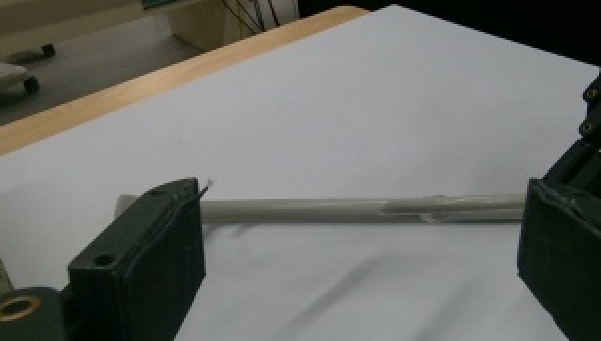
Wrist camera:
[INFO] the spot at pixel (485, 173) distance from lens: 36.8 cm
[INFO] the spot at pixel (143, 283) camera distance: 7.2 cm
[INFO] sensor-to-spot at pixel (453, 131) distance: 41.7 cm
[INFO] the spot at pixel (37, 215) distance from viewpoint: 34.2 cm
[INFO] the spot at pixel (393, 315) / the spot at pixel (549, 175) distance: 12.4 cm
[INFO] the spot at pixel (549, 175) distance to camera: 24.4 cm
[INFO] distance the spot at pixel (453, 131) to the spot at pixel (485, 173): 6.4 cm
